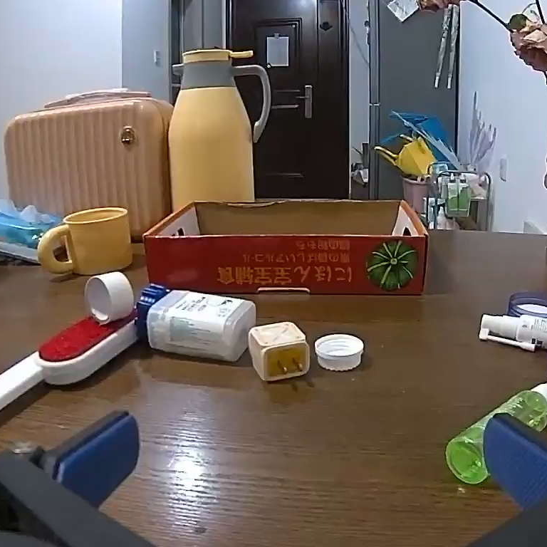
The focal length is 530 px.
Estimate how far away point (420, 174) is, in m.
2.820
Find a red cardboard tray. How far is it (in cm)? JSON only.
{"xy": [287, 270], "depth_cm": 60.3}
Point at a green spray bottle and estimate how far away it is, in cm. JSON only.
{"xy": [469, 451], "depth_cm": 30.0}
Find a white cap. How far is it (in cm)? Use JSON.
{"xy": [338, 352], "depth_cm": 44.3}
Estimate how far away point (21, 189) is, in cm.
82.8
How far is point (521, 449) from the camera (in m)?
0.110
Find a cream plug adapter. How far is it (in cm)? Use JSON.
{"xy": [280, 352], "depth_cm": 41.9}
